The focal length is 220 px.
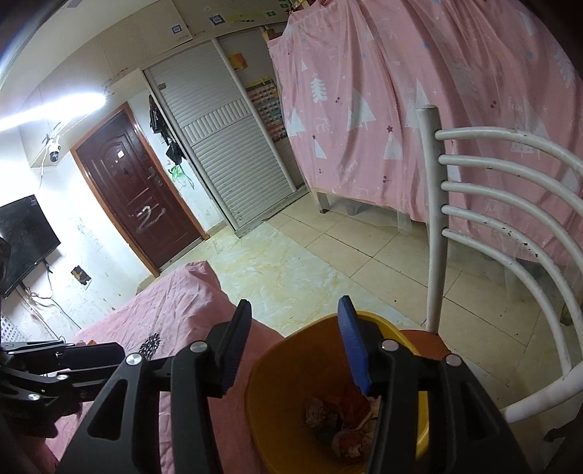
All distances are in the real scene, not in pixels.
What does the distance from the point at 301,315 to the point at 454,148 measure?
107.3 cm

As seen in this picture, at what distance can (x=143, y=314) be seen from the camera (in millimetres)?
294

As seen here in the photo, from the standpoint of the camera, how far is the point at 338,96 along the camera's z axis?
1.01 meters

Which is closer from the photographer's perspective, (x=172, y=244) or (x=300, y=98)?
(x=300, y=98)

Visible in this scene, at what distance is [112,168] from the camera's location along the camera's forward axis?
1830mm

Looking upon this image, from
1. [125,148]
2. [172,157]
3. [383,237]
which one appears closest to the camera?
[383,237]

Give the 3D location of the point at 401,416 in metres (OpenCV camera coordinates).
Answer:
(0.030, 0.046, 0.044)

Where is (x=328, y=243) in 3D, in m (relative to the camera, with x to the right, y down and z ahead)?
(0.246, -0.039, 1.537)

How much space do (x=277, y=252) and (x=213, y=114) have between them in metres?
1.38

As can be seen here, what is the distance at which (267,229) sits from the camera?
210.2 cm

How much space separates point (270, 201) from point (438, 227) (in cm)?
207.0

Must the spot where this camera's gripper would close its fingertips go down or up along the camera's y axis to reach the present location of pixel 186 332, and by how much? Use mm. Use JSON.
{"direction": "down", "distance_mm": 54}

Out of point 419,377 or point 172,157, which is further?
point 172,157

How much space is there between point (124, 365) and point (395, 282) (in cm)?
115.2

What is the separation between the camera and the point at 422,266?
3.362 feet

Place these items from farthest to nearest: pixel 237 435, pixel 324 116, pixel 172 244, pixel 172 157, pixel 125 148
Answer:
pixel 172 244, pixel 125 148, pixel 172 157, pixel 324 116, pixel 237 435

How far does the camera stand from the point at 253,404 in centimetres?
22.9

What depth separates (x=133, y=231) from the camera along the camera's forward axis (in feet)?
7.21

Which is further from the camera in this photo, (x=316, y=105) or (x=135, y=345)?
(x=316, y=105)

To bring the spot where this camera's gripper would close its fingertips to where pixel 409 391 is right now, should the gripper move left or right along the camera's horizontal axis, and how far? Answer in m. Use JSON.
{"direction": "right", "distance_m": 0.035}

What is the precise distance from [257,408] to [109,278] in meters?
2.49

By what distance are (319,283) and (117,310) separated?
1.07 metres

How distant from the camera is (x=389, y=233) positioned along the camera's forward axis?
1.33m

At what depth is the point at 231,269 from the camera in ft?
6.01

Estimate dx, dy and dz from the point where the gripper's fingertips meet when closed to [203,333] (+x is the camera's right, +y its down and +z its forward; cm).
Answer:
(-10.0, 5.7, 9.2)

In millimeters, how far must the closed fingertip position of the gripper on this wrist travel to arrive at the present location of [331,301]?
1062

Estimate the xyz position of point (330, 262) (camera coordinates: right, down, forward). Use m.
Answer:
(0.235, 0.085, 1.377)
